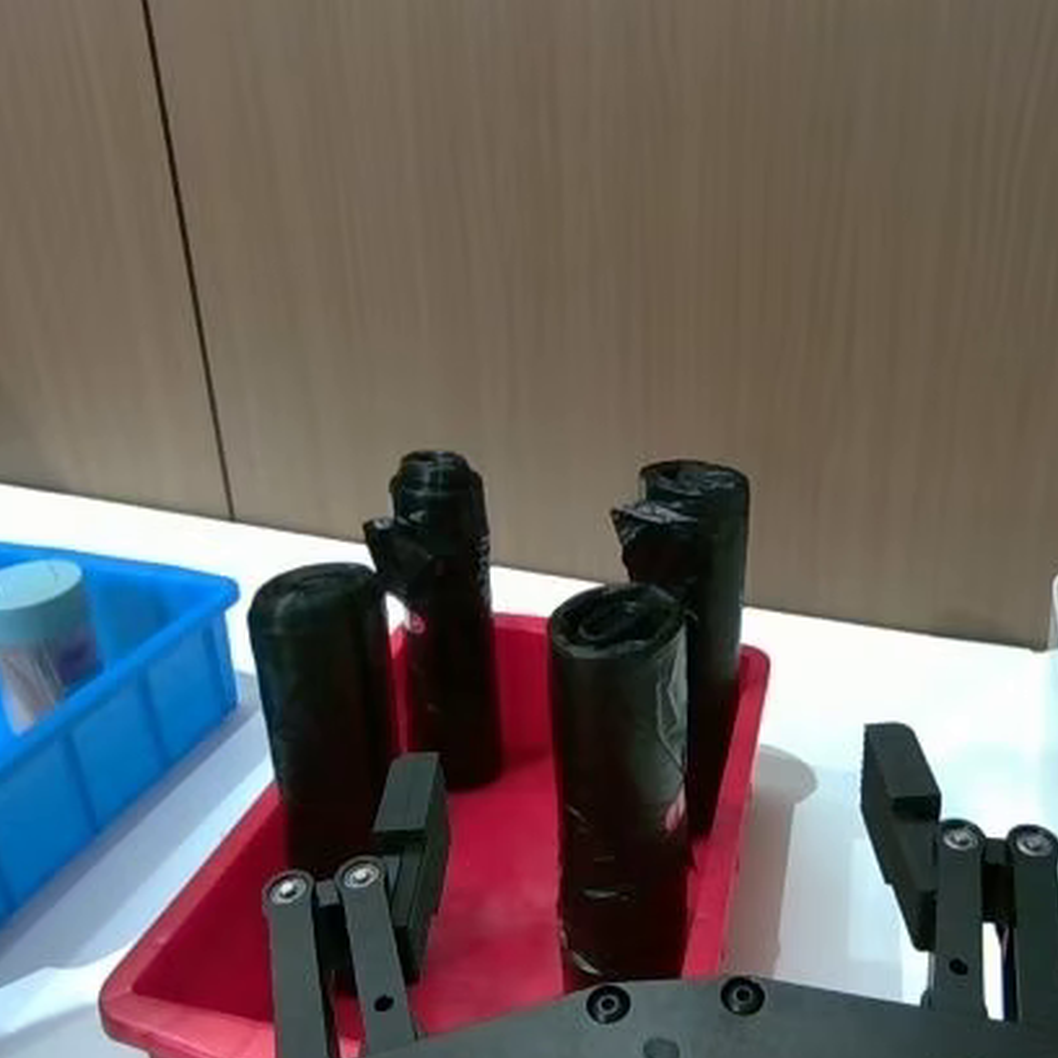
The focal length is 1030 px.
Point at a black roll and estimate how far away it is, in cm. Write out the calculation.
Position in the image: (615, 639)
Edges: (557, 788), (682, 787)
Size in pixels = √((682 − 557)² + (788 − 787)²) = 125 px
Real size ≈ 4.1 cm
Distance from the camera = focal length × real size ÷ size in pixels = 1030 × 4.1 ÷ 125 = 33.8 cm
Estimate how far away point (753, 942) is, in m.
0.406
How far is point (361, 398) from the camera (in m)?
0.687
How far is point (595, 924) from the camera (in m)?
0.348
